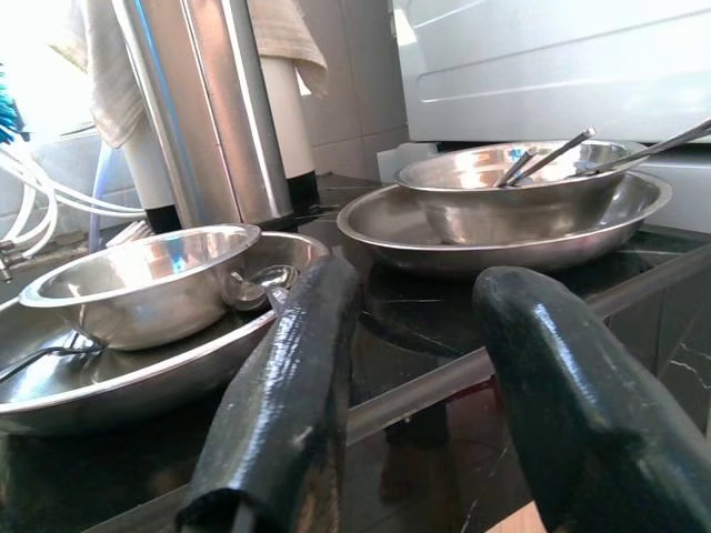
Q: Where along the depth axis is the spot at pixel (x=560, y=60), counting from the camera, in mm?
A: 380 millimetres
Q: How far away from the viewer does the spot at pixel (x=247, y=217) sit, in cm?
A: 42.9 centimetres
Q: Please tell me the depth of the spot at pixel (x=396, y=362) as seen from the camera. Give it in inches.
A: 7.5 inches
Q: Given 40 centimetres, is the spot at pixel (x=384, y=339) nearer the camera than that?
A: yes
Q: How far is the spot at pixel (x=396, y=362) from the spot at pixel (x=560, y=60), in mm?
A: 323 millimetres
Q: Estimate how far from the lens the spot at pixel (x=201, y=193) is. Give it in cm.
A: 41.3 centimetres
